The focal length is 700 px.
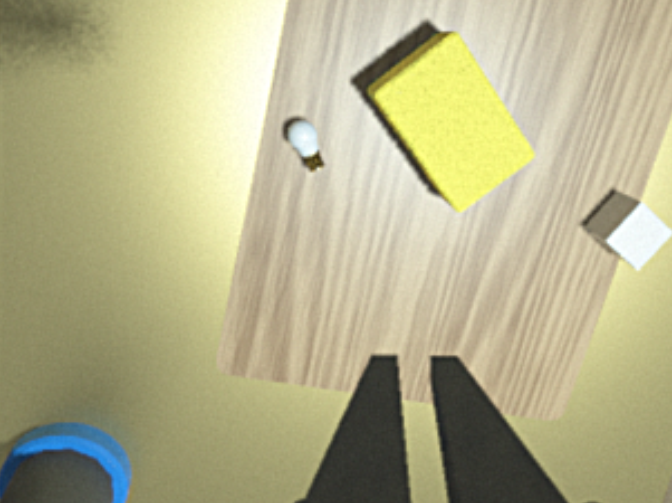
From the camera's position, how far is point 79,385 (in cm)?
50.8

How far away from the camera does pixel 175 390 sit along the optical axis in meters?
0.517

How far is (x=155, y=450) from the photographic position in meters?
0.531

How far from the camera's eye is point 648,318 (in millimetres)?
543

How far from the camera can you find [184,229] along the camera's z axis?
0.480m

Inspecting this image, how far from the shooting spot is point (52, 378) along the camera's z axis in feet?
1.652

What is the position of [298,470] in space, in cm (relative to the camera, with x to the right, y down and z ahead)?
(-2.9, 17.4, 55.1)

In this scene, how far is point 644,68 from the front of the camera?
0.479m

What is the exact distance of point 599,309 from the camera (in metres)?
0.535
